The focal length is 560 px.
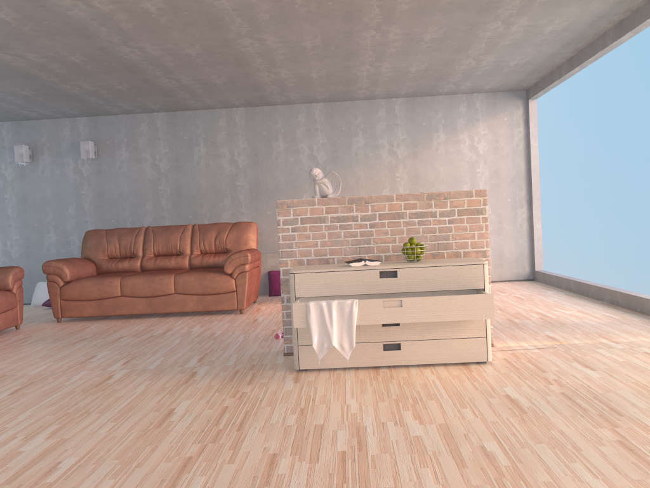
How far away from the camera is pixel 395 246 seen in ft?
12.4

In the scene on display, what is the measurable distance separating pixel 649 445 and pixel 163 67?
499cm

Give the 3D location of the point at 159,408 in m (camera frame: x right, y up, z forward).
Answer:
(-0.83, -0.83, 2.83)

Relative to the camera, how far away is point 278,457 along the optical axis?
2.15m

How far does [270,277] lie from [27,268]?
11.0ft

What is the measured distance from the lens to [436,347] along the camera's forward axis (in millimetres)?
3341

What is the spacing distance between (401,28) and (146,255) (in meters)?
3.75

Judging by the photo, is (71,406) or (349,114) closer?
(71,406)

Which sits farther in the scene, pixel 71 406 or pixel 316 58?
pixel 316 58

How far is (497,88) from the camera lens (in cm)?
706

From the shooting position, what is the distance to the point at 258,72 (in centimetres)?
577

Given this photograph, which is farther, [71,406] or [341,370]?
[341,370]

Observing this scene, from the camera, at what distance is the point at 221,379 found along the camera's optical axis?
10.9 ft

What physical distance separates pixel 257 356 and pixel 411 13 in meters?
2.83

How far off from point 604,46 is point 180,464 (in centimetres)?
501

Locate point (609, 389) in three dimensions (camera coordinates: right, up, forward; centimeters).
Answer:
(139, -71, 275)

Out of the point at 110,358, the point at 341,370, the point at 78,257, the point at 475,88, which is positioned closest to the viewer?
the point at 341,370

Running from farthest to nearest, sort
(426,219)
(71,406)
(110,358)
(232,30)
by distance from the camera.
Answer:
(232,30), (110,358), (426,219), (71,406)

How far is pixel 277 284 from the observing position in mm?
7145

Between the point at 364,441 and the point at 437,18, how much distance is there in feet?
11.4

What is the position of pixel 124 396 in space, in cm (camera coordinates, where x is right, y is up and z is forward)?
(-110, -83, 308)

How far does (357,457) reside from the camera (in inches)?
83.4

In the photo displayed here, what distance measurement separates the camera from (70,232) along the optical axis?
24.8 feet
